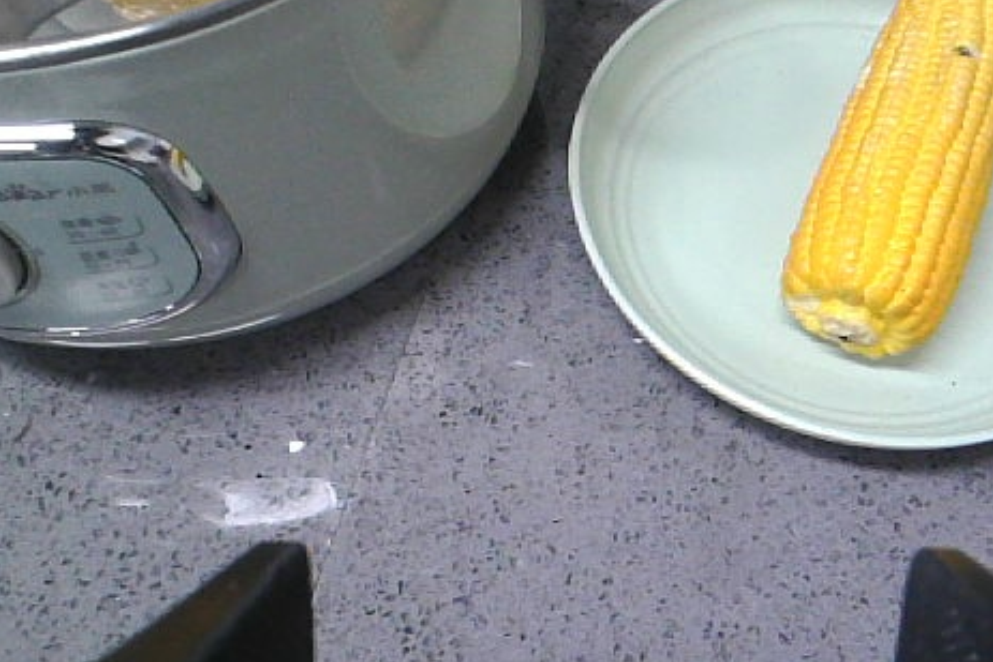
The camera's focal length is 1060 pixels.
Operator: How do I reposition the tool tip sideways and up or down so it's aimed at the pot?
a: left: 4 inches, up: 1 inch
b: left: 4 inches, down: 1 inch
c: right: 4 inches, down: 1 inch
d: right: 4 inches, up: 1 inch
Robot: a: left: 4 inches, up: 1 inch
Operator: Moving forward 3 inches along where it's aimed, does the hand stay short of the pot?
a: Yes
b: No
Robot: a: Yes
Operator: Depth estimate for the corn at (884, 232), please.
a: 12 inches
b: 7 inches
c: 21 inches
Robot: a: 12 inches
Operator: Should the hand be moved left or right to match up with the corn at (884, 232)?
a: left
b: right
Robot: b: right
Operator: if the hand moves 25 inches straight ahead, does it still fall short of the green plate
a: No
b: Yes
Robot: a: No
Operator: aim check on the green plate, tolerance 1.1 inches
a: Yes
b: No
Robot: b: No
